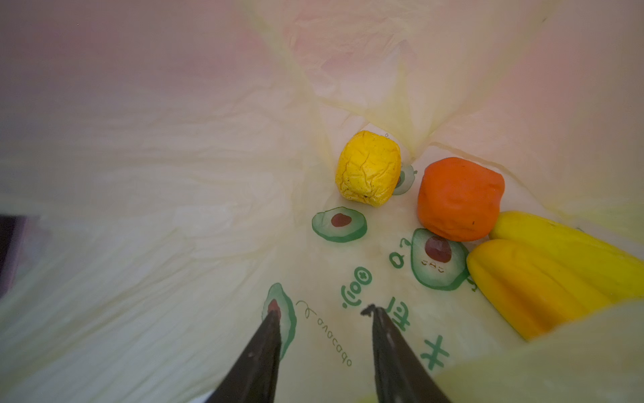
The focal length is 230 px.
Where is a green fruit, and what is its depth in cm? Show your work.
Location: (338, 224)
Opposite edges: (315, 232), (364, 218)
Span in pixels = sqrt((364 - 315)^2 + (232 - 218)^2) = 51 px
Physical span: about 5.6 cm
Depth = focal length * physical span / span in pixels = 230 * 5.6 / 51 = 25.3 cm
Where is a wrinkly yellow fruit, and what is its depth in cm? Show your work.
Location: (367, 174)
Opposite edges: (339, 158), (398, 179)
Span in pixels = sqrt((398 - 339)^2 + (179 - 158)^2) = 63 px
Physical span: about 5.9 cm
Depth = focal length * physical span / span in pixels = 230 * 5.9 / 63 = 21.5 cm
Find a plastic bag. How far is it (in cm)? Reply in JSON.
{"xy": [182, 116], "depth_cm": 34.2}
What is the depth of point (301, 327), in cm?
17.5
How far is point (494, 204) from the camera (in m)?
0.202
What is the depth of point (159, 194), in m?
0.245
